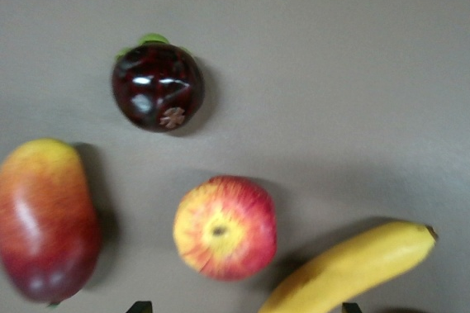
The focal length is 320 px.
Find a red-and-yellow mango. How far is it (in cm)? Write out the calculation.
Position in the image: (49, 219)
Edge pixels: (50, 139), (50, 303)
Apparent size = 303 - 139 = 164 px
Real size ≈ 11.9 cm
Depth = focal length · real size / apparent size = 320 · 11.9 / 164 = 23.2 cm
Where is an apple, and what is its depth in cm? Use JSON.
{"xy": [225, 228], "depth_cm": 20.3}
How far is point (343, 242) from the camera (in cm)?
26.6
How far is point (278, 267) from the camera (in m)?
0.271
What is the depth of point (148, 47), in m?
0.204
